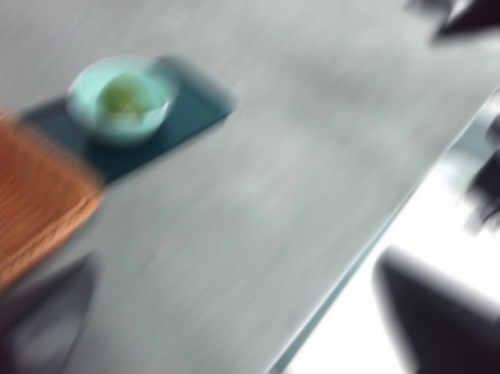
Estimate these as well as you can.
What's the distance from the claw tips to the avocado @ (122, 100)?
412 millimetres
